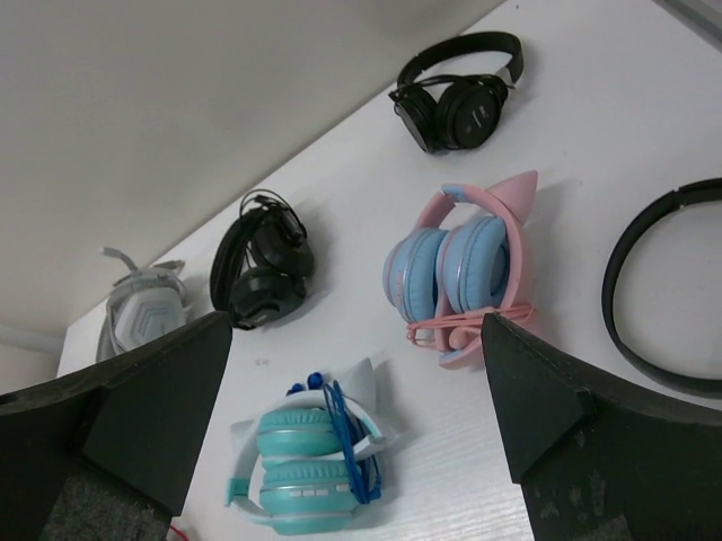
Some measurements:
How far does the earcup near (410, 276) extend at its longest?
a. 2.2 centimetres b. 7.8 centimetres c. 4.1 centimetres
b
